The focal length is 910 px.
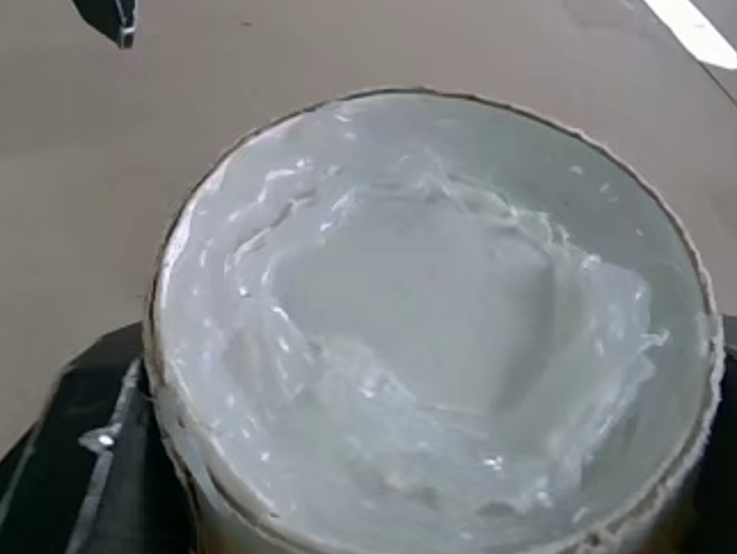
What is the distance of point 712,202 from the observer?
0.33m

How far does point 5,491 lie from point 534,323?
0.05m

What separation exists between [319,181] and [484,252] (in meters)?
0.02

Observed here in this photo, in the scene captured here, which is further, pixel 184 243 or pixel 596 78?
pixel 596 78

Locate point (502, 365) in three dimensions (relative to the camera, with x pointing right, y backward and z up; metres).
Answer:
(0.012, -0.080, -0.008)

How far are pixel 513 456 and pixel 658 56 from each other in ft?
1.13

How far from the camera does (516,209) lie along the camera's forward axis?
0.09m

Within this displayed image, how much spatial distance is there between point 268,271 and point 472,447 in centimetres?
2.4

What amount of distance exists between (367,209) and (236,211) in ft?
0.04

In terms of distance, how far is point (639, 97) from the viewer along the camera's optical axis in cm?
36.5

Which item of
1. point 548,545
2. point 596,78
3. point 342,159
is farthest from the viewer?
point 596,78

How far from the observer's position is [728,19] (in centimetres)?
39.9

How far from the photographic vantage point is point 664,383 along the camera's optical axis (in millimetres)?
76

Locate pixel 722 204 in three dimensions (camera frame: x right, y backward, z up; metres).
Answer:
(0.127, -0.326, 0.026)

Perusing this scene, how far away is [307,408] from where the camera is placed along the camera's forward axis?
7.5 cm

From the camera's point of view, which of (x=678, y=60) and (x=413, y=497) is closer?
(x=413, y=497)

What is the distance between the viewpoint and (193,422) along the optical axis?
0.07 metres

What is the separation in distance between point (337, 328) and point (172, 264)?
0.02 metres

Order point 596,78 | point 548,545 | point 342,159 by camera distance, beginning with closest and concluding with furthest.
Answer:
point 548,545 < point 342,159 < point 596,78

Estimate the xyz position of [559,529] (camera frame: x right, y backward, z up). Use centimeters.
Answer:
(1.4, -6.9, -1.9)

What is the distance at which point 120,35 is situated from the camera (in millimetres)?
210

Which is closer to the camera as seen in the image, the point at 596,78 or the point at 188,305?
the point at 188,305

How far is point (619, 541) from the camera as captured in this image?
7.0cm
